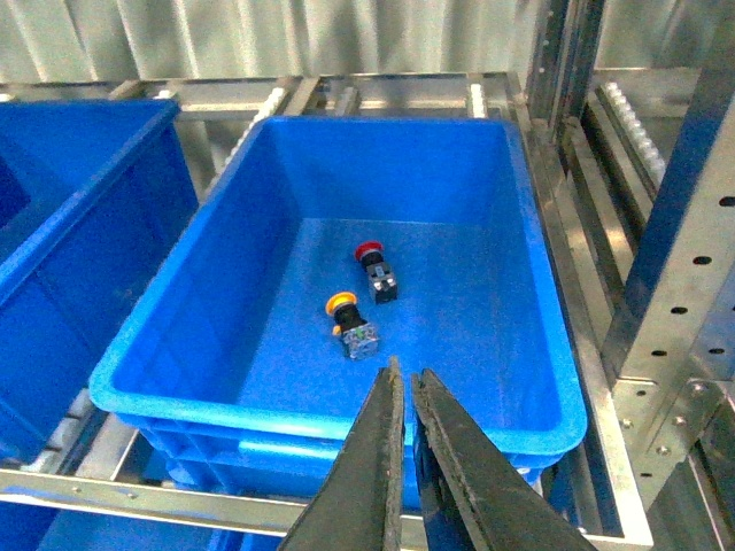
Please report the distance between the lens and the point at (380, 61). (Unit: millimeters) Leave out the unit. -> 1110
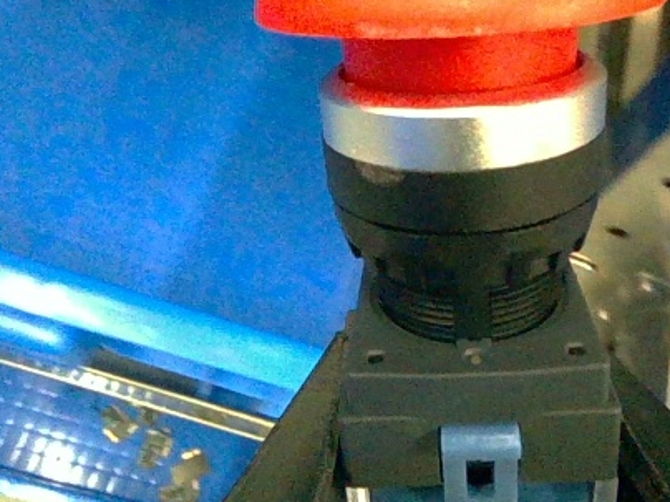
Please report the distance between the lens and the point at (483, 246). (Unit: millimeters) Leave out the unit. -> 70
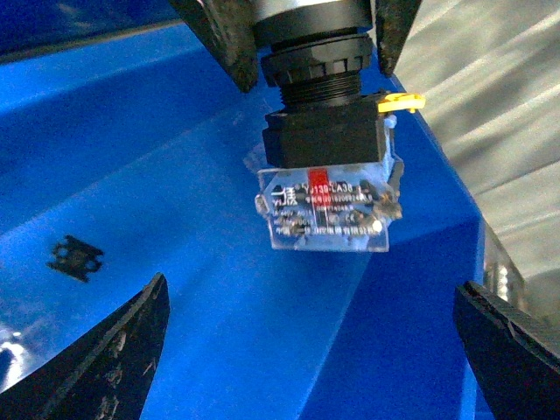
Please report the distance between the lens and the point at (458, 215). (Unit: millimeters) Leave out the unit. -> 514
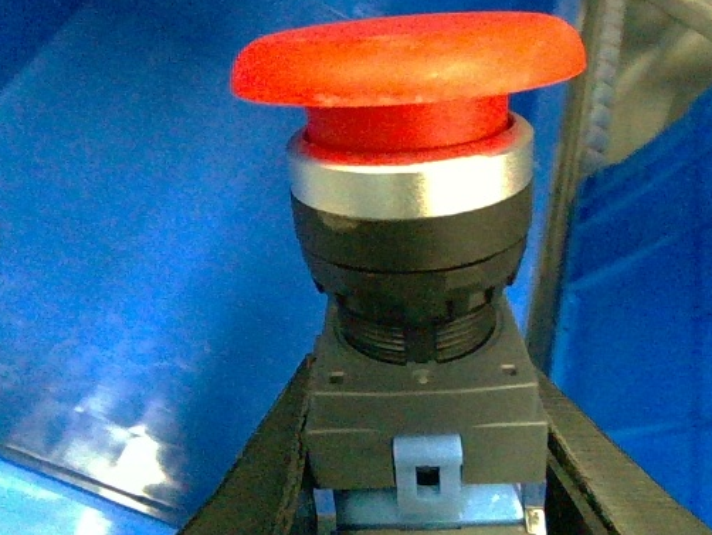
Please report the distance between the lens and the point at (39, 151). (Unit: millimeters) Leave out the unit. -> 360
